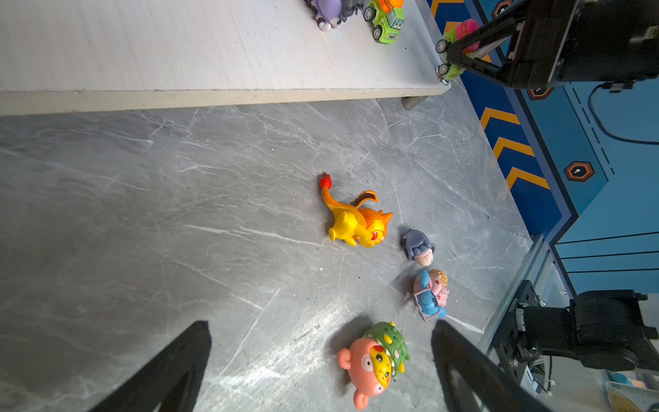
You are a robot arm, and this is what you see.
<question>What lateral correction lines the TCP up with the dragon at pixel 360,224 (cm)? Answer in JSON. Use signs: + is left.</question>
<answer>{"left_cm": -3.7}</answer>
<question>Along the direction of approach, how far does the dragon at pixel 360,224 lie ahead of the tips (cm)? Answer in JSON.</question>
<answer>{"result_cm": 13.0}</answer>
